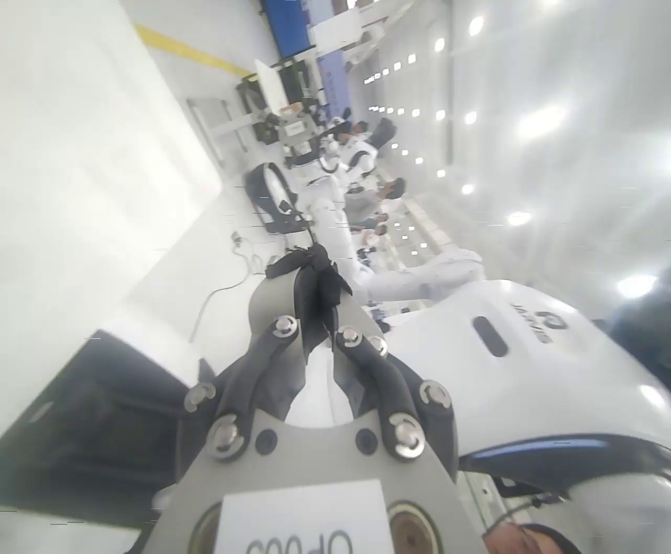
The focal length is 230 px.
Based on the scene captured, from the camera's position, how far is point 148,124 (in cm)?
44.6

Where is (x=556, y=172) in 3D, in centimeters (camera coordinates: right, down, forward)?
(365.7, -159.5, 364.6)

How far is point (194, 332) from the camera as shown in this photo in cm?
127.7

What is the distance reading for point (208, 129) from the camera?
1.952 m

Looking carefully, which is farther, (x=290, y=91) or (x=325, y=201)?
(x=290, y=91)

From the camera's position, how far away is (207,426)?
0.067 m

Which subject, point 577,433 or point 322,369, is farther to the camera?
point 322,369

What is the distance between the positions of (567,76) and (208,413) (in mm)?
5324

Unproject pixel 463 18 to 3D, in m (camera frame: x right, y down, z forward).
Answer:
(2.507, -4.575, 4.168)

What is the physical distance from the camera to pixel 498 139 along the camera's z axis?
4.295 meters

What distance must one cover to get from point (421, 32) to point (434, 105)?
1.440m

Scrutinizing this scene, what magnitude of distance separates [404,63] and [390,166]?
7.412 feet

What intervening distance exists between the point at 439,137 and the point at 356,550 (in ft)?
22.893

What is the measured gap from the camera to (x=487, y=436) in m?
0.305

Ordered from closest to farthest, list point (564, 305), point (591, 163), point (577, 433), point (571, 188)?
1. point (577, 433)
2. point (564, 305)
3. point (591, 163)
4. point (571, 188)

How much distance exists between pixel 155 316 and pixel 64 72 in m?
0.589

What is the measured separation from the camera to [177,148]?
0.513 meters

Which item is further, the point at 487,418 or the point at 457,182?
the point at 457,182

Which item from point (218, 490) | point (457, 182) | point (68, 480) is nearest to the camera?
point (218, 490)

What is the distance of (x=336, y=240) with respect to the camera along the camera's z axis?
1.877 ft

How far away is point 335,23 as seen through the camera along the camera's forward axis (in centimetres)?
467.1

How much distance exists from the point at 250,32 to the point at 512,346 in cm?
547.9

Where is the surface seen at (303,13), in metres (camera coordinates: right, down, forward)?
(-0.344, -4.613, 4.128)
